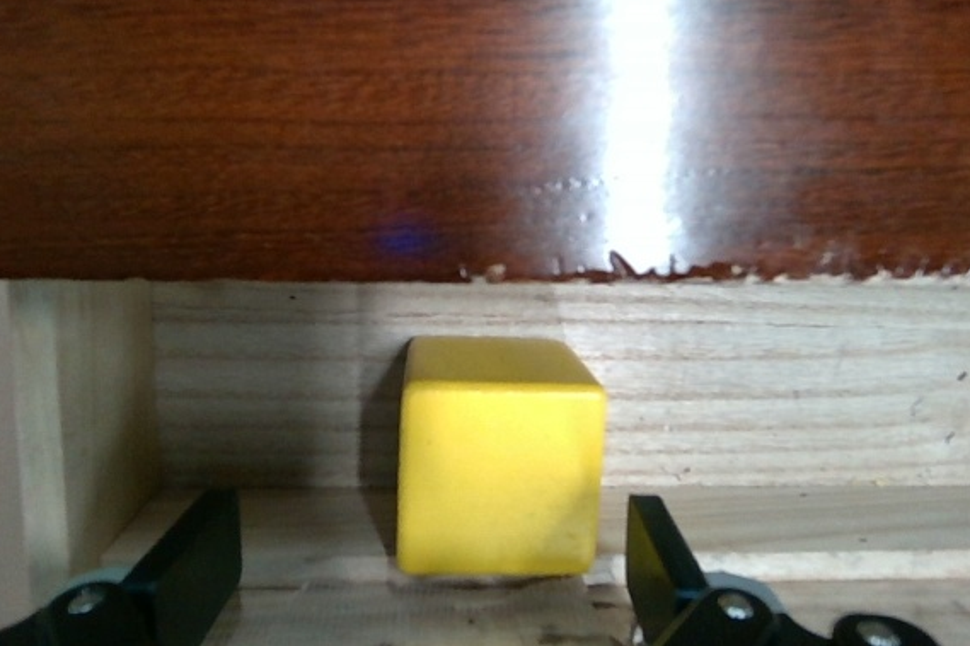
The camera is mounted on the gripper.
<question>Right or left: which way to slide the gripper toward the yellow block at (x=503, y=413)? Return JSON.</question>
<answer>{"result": "right"}</answer>
